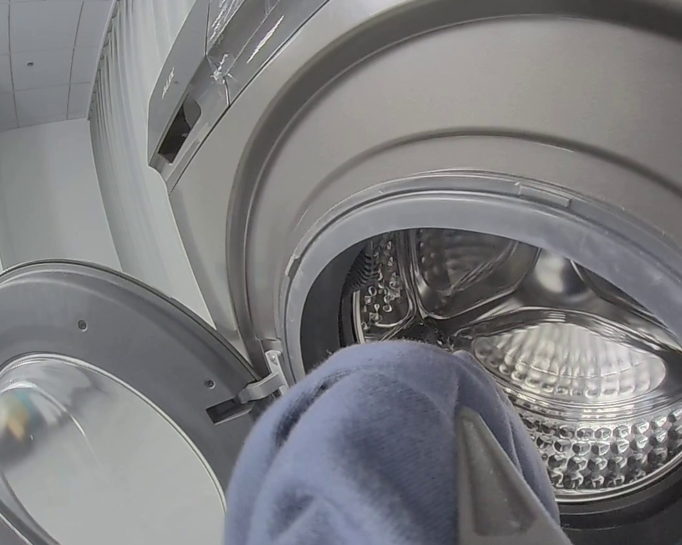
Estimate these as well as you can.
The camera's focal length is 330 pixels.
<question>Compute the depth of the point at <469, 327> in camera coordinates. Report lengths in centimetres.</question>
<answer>50.7 centimetres</answer>
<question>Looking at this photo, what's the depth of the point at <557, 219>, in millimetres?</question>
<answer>97 millimetres</answer>
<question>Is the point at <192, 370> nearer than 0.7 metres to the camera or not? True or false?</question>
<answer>true</answer>
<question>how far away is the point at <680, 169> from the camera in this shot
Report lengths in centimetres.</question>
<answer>6.6 centimetres</answer>
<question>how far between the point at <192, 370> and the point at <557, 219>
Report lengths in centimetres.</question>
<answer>30.1 centimetres</answer>
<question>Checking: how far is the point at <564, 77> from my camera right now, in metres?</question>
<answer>0.082 metres</answer>
